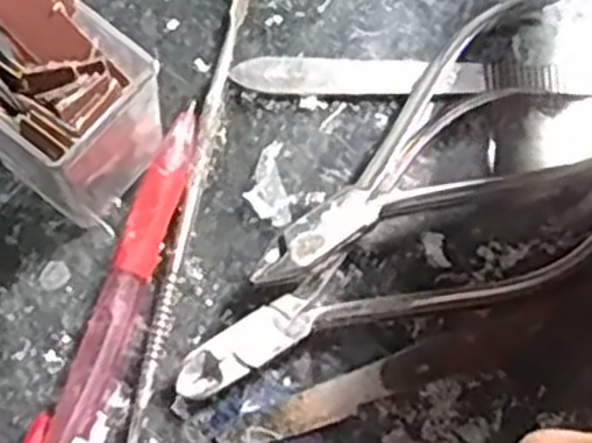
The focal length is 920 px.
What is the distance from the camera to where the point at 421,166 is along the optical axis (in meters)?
0.252

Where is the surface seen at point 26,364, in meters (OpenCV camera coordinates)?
(-0.068, 0.036, 0.233)

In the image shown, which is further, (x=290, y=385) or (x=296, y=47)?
(x=296, y=47)

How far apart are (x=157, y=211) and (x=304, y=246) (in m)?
0.040

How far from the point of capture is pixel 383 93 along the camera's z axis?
256 mm

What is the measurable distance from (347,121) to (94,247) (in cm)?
7.7

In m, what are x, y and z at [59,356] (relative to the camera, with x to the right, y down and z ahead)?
(-0.060, 0.034, 0.234)

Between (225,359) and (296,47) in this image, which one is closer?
(225,359)

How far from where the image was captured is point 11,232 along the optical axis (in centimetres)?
24.2

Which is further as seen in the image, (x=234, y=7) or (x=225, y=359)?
(x=234, y=7)

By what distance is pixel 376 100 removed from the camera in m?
0.256

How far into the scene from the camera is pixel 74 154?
19.7 cm

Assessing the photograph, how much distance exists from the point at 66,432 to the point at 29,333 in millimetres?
30

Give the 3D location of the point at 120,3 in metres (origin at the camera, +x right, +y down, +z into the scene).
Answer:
(-0.051, -0.063, 0.264)

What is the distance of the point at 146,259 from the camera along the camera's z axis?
0.232 m

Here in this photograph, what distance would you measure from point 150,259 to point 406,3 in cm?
10.7

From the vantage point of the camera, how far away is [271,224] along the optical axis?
247 millimetres

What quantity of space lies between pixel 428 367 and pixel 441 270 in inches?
1.12

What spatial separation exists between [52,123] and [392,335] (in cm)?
10.2

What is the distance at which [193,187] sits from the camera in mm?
244

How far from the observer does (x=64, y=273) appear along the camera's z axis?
0.240m
